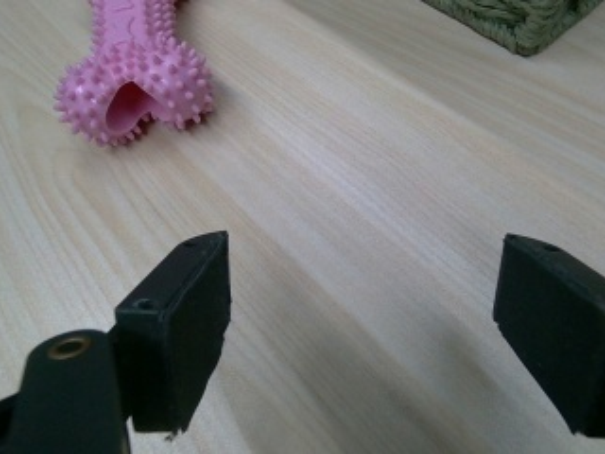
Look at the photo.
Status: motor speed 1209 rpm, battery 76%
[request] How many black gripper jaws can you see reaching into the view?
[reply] Two jaws
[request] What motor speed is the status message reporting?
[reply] The motor speed is reported as 1209 rpm.
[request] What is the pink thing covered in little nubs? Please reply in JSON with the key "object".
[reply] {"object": "bone-shaped toy"}
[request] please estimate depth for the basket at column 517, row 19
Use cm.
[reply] Approximately 15.4 cm.
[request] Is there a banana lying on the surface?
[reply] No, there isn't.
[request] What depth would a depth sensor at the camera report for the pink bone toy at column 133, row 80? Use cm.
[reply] Approximately 15.1 cm.
